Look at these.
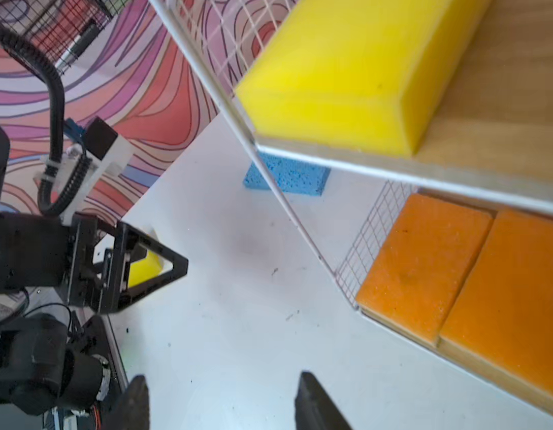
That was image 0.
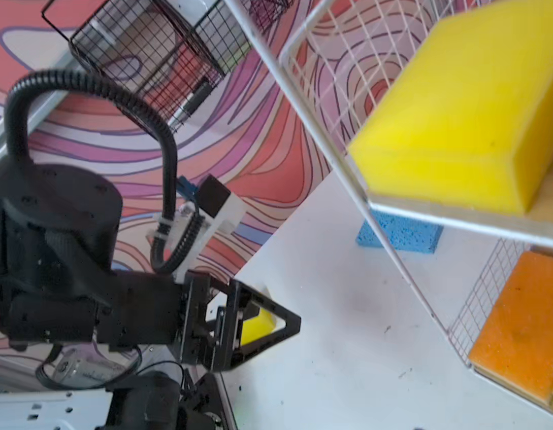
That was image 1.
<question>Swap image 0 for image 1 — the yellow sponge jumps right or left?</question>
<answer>right</answer>
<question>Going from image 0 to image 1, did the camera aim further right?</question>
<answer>no</answer>
